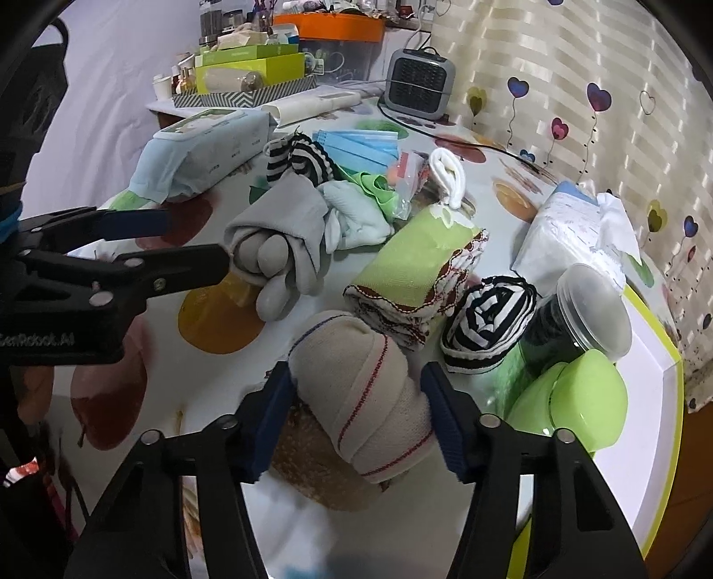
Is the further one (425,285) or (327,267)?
(327,267)

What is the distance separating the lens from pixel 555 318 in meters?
0.130

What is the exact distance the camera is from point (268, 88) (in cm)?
40.9

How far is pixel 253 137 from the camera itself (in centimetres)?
25.0

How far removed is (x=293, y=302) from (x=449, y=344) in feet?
0.319

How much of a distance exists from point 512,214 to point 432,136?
7.76 inches

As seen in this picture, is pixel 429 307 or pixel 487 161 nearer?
pixel 429 307

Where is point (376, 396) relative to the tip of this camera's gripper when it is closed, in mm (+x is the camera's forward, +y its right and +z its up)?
(-34, 7, 1)

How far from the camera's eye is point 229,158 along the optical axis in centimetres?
23.3

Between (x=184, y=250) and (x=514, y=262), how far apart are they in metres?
0.238

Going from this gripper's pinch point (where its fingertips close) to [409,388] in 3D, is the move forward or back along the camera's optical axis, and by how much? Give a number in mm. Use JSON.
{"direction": "back", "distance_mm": 27}

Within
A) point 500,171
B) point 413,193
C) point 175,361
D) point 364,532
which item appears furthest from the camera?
point 500,171

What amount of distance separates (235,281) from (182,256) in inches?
3.33

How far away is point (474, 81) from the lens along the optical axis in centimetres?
41.3

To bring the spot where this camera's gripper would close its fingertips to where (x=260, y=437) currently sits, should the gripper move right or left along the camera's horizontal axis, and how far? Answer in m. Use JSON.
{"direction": "left", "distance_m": 0.029}

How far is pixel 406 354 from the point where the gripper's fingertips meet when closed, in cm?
3.9

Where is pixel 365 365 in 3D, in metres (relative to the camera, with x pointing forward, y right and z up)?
(0.101, 0.004, -0.025)

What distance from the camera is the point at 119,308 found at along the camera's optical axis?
55 mm

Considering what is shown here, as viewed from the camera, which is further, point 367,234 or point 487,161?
point 487,161

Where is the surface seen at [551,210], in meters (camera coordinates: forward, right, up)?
(0.171, 0.159, 0.071)

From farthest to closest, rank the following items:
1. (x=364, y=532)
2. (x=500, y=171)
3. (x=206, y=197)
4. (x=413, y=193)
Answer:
(x=500, y=171) > (x=206, y=197) > (x=413, y=193) > (x=364, y=532)

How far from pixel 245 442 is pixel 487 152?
467 millimetres

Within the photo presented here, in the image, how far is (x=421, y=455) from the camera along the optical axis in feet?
0.297

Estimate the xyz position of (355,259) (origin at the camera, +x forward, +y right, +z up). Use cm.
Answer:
(19.3, 0.0, 2.8)

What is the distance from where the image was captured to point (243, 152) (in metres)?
0.247

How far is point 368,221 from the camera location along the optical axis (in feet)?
0.538

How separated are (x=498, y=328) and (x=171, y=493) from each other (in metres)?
0.163
